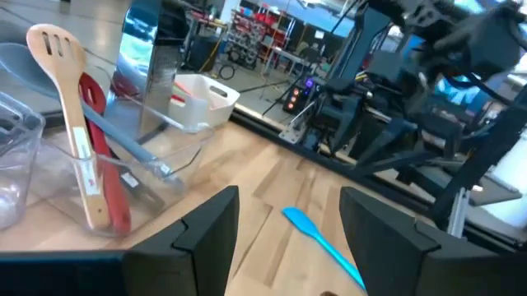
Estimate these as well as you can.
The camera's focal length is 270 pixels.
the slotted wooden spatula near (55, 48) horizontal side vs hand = left
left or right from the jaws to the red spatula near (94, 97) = left
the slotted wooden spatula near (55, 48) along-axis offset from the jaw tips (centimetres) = 27.2
